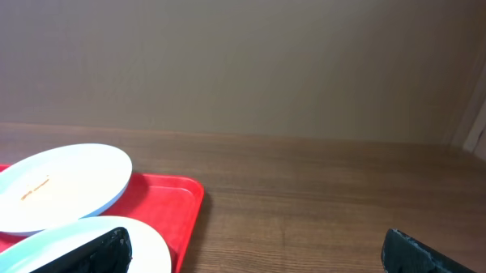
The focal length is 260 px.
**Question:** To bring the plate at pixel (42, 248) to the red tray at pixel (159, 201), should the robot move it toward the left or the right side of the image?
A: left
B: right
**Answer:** B

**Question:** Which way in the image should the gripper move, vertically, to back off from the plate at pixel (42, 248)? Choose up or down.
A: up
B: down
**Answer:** A

